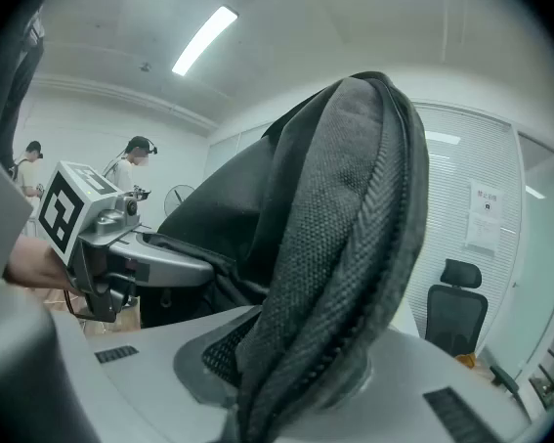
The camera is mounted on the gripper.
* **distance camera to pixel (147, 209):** 2.172 metres
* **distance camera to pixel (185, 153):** 2.561 metres
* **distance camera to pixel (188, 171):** 2.638 metres
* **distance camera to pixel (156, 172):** 2.245 metres
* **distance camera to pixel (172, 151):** 2.396 metres
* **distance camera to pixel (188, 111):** 2.152 metres
